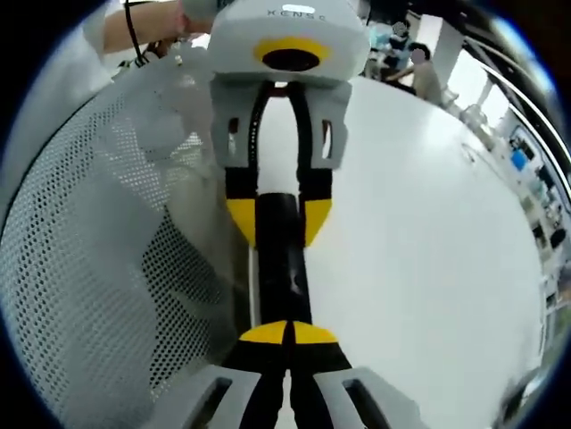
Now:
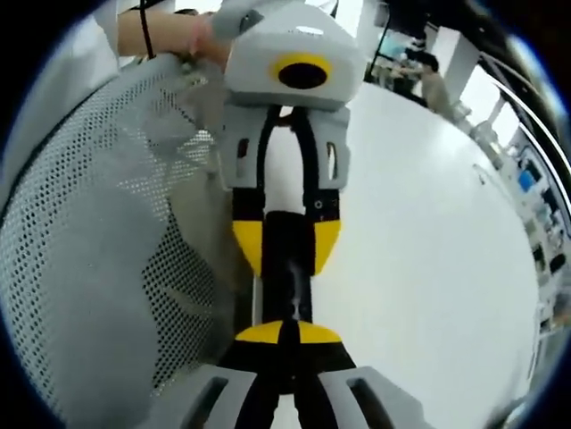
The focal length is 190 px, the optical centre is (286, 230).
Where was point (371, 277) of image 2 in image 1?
[367, 254]
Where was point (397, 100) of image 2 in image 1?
[384, 89]
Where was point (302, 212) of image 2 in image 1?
[296, 197]
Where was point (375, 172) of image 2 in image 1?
[364, 157]
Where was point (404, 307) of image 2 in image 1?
[403, 282]
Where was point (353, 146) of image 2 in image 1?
hidden
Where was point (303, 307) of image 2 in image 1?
[298, 280]
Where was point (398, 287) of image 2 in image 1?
[395, 263]
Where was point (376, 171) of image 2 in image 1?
[366, 156]
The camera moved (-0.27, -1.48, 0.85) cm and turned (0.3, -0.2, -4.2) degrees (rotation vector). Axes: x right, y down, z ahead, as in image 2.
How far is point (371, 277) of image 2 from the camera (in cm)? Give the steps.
Match in image 1: (367, 254)
Lens distortion: too large to triangulate
Estimated depth ~ 16.5 cm
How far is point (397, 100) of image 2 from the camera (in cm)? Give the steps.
Match in image 1: (384, 89)
Lens distortion: too large to triangulate
Estimated depth ~ 47.7 cm
